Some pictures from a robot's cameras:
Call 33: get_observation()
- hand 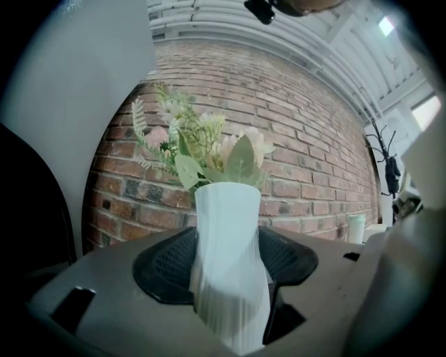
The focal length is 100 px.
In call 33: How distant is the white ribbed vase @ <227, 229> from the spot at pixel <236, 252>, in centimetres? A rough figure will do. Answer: 2 centimetres
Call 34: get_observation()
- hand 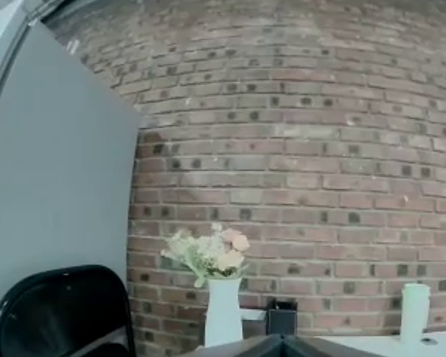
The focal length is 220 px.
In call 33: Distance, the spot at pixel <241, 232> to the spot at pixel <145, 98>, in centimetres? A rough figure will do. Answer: 55 centimetres
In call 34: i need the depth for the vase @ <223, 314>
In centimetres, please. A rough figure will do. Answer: 45 centimetres
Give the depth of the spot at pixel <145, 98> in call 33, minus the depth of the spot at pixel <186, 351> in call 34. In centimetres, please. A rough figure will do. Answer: -37 centimetres
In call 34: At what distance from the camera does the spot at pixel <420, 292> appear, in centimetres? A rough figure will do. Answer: 44 centimetres
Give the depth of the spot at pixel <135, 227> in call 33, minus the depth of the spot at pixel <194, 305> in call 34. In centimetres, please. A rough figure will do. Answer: -49 centimetres
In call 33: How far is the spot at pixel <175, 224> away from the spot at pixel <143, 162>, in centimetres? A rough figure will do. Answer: 20 centimetres
